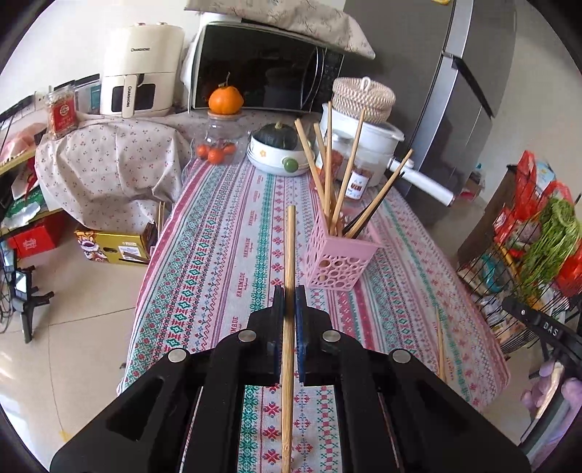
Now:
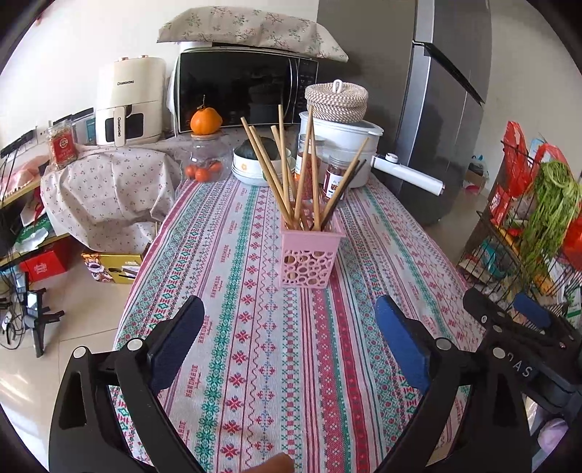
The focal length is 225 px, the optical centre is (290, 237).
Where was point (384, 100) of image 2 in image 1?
[403, 101]
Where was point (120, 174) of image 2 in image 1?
[125, 148]
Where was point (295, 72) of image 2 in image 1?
[321, 61]
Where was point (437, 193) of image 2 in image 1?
[447, 204]
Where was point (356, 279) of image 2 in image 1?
[376, 283]
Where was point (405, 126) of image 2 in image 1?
[421, 131]
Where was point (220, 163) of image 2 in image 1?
[234, 146]
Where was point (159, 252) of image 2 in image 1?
[173, 241]
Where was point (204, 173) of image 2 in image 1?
[217, 154]
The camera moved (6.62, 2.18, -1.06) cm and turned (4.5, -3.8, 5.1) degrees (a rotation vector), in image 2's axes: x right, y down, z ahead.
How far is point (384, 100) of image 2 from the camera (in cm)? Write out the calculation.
Match in image 1: (403, 101)
Lens distortion: too large to triangulate
Depth ≈ 61.7 cm
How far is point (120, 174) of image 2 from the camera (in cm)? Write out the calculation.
Match in image 1: (125, 148)
Lens distortion: too large to triangulate
Depth ≈ 49.0 cm
